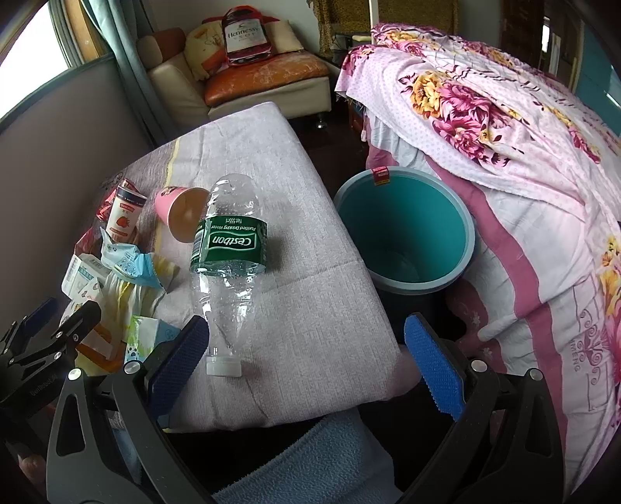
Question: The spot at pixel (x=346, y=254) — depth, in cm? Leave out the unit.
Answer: 25.8

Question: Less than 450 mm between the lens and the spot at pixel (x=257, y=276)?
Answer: yes

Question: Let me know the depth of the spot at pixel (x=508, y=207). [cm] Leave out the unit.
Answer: 27.2

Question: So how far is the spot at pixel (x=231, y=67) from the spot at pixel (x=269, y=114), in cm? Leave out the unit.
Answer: 103.8

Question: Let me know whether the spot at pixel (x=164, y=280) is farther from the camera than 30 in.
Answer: no

